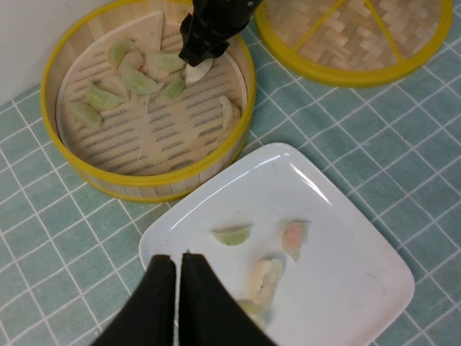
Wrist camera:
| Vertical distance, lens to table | 50.3 centimeters. |
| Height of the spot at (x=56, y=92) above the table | 4.2 centimeters. |
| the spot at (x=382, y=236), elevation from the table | 1.7 centimeters. |
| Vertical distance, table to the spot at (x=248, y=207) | 0.0 centimeters. |
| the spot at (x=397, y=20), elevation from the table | 2.8 centimeters. |
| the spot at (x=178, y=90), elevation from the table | 2.8 centimeters. |
